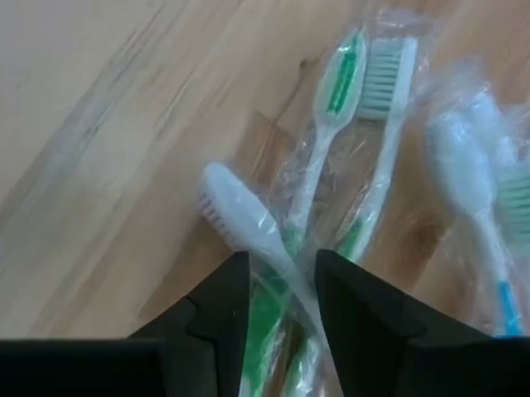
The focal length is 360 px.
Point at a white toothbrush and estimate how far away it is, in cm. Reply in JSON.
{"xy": [337, 95], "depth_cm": 11.8}
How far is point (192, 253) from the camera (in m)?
0.117
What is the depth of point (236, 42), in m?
0.120
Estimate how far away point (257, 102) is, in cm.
12.1
